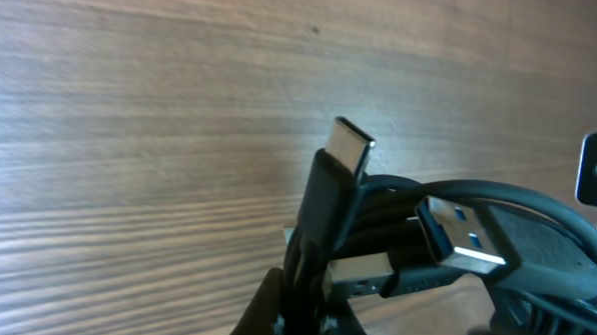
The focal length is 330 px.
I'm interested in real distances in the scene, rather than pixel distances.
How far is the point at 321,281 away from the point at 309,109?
0.651 ft

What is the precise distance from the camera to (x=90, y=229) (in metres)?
0.198

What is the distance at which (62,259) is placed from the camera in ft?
0.631

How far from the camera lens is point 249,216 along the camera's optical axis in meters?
0.246

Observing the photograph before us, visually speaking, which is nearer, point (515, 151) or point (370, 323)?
point (370, 323)

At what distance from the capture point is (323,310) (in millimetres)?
70

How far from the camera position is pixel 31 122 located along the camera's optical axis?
183mm

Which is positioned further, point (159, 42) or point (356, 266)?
point (159, 42)

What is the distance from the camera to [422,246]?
0.297 ft

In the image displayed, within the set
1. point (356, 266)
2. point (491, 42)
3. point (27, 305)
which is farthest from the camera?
point (491, 42)

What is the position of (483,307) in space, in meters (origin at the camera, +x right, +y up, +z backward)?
(0.227, -0.172, -0.391)

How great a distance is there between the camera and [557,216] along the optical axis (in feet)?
0.366

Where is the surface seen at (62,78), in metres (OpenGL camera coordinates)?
(-0.137, 0.052, -0.189)

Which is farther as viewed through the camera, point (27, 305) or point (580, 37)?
point (580, 37)

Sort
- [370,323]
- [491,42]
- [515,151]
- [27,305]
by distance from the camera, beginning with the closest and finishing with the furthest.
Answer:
[27,305]
[370,323]
[491,42]
[515,151]

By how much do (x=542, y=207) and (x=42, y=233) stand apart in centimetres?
24.7

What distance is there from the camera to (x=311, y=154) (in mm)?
268

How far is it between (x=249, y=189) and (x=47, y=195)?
12.3 centimetres

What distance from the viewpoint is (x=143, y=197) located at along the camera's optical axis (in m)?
0.211

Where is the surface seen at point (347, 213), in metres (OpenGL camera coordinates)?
(0.011, -0.010, -0.071)

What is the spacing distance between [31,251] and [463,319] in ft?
1.365

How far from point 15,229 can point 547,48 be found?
584mm
